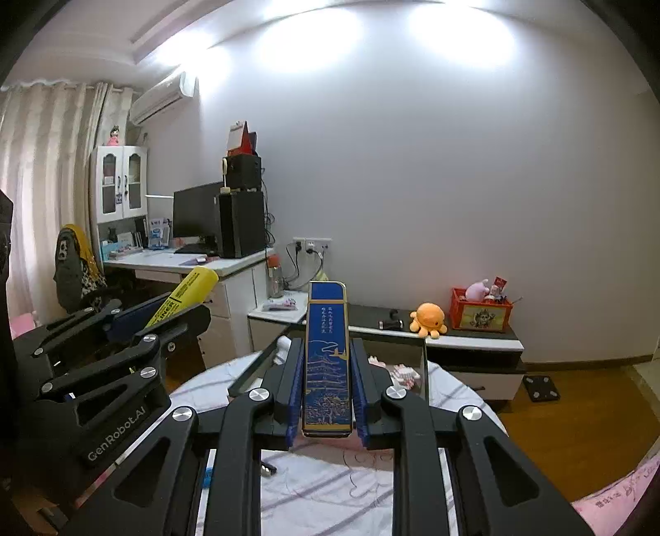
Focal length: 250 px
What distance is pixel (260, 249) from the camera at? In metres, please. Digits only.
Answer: 1.478
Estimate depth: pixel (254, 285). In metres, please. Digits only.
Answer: 1.392
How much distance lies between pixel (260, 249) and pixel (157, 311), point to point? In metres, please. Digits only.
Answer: 1.390
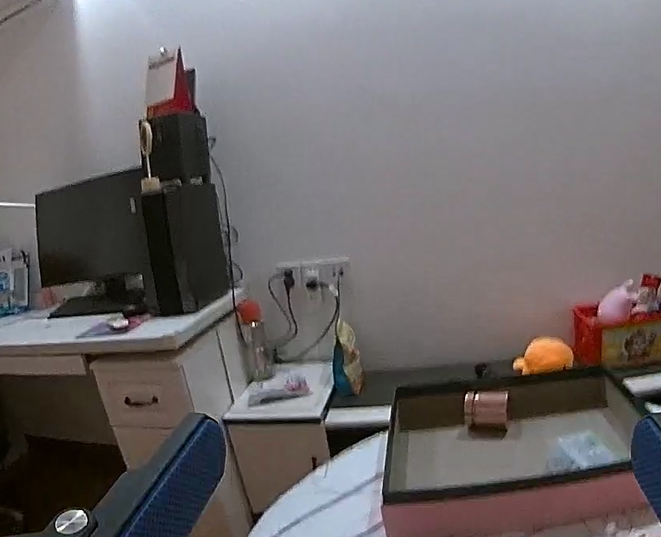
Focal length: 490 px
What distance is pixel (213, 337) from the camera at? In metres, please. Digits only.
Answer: 1.389
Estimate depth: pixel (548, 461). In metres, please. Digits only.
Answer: 0.444
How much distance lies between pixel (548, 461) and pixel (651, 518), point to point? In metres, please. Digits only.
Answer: 0.133
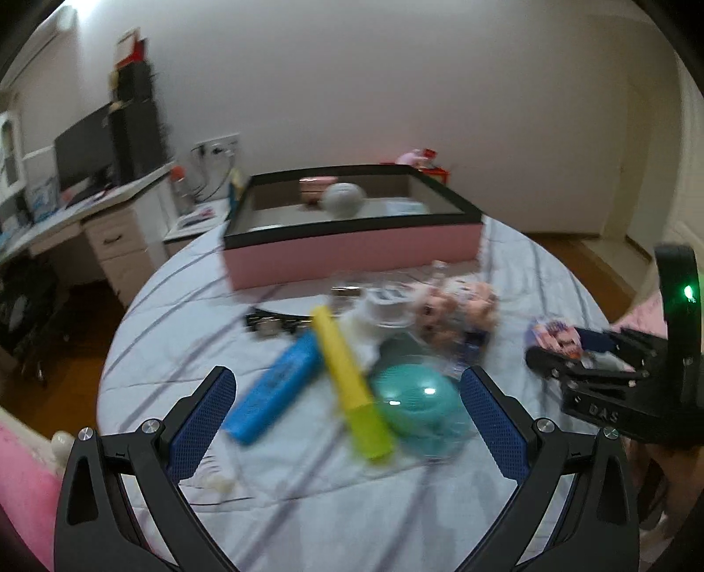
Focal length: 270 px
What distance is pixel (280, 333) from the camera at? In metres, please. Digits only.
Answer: 0.209
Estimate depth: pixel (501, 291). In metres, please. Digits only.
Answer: 0.244
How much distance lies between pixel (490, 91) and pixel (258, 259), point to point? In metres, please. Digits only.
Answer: 1.769
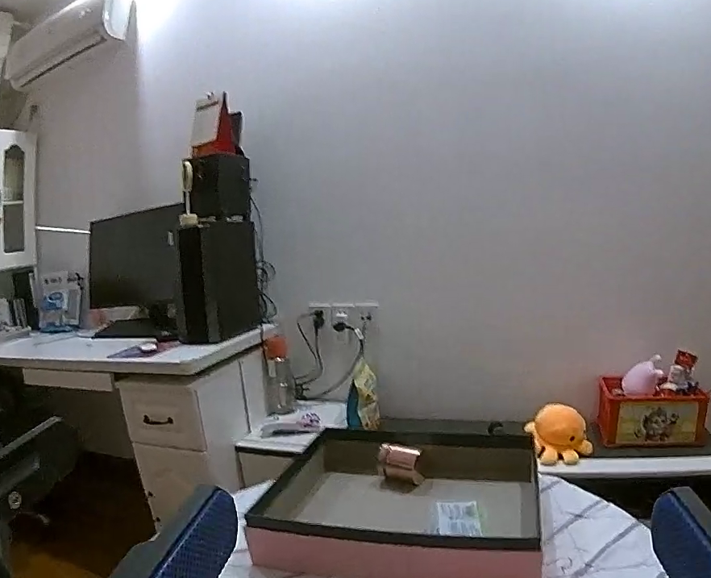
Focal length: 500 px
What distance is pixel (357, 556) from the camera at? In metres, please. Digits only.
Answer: 0.398
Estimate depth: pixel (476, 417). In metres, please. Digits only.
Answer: 1.577
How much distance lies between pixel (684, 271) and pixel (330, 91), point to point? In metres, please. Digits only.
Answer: 1.321
